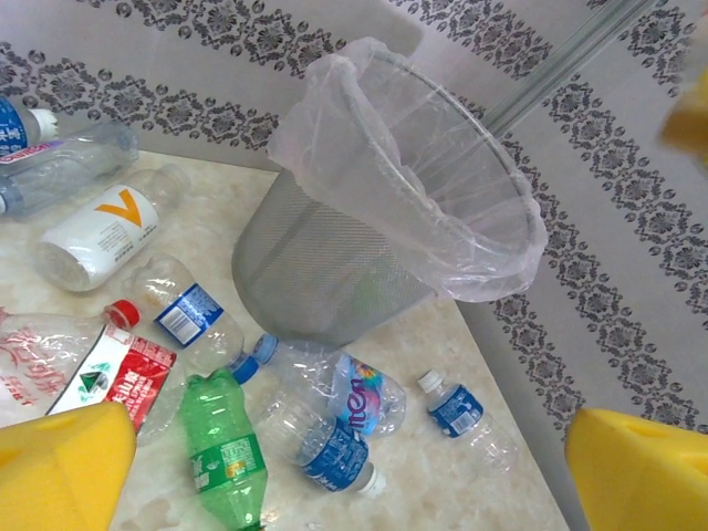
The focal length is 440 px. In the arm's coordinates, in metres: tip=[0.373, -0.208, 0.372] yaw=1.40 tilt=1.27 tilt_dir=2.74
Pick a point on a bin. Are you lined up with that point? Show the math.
Bin: pixel (322, 267)
Where the gripper would land if lowered vertically: below the picture
Error right in the picture ≈ 0.116 m
Error up in the picture ≈ 0.261 m
Picture right, in the arm's axes = (cos(yaw), sin(yaw)) = (cos(1.40), sin(1.40)) = (0.170, 0.985)
Picture up, in the arm's axes = (-sin(yaw), cos(yaw)) = (-0.985, 0.170)
Move = error right * picture right + error up * picture up = 0.116 * (0.170, 0.985) + 0.261 * (-0.985, 0.170) = (-0.237, 0.159) m
Goal = tip + move = (0.373, -0.208) + (-0.237, 0.159) = (0.136, -0.049) m
Distance to move = sqrt((-0.237)^2 + 0.159^2) = 0.285 m
Lined up (within 0.02 m)? 0.285 >= 0.02, so no
